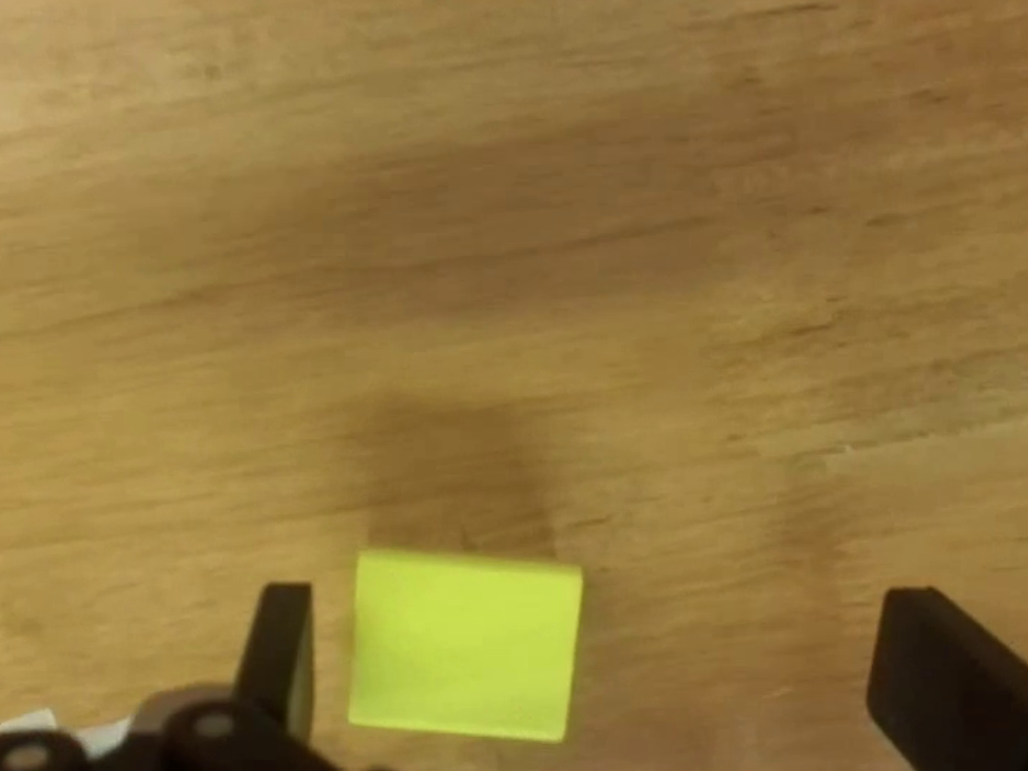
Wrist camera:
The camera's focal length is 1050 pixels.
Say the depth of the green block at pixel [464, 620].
0.16 metres, roughly.
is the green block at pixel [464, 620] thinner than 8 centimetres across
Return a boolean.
true
